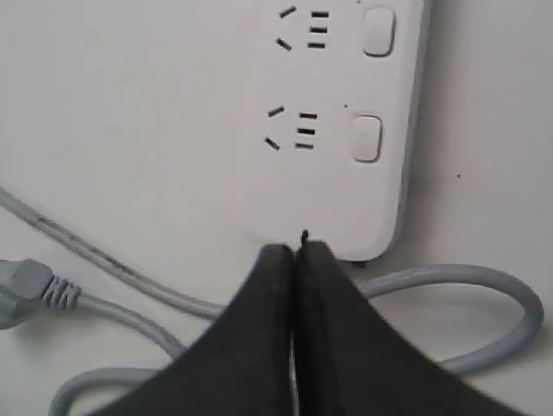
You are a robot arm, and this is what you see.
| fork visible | false |
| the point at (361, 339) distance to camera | 8.4 cm |
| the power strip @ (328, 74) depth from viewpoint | 22.8 cm |
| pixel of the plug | (2, 293) |
